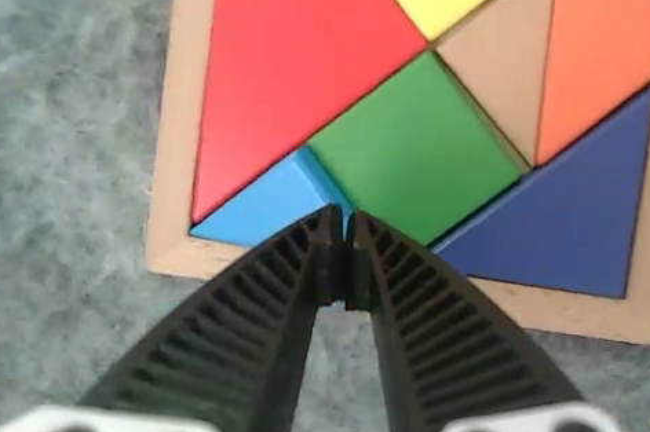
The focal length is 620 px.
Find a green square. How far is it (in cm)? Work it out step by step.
Position in the image: (413, 145)
Edges: (354, 204), (479, 108)
Size in pixels = sqrt((479 - 354)^2 + (204 - 108)^2) = 158 px
True size: about 3.9 cm
Distance = focal length * true size / size in pixels = 620 * 3.9 / 158 = 15.3 cm
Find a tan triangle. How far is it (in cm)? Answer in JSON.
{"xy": [503, 62], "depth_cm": 15.1}
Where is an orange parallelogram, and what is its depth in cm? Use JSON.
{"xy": [613, 21], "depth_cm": 14.9}
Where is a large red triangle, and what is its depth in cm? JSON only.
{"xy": [289, 47], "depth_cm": 15.4}
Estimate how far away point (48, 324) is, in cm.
16.2
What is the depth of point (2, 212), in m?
0.161
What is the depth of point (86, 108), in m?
0.160
